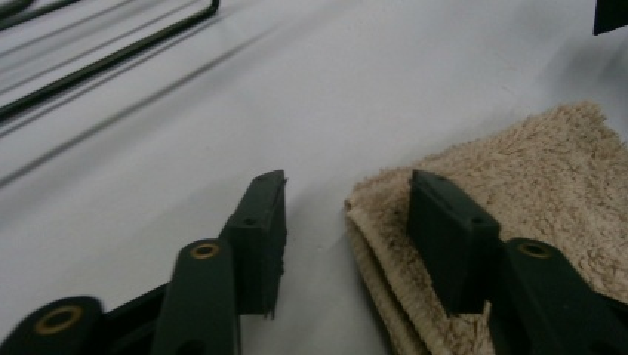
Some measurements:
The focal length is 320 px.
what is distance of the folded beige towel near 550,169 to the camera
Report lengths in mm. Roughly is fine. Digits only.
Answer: 131
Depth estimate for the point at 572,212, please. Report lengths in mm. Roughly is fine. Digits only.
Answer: 125
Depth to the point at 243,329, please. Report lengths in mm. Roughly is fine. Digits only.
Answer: 104
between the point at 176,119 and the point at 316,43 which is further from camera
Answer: point at 316,43
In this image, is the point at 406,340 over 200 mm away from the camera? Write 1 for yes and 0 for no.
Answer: 0
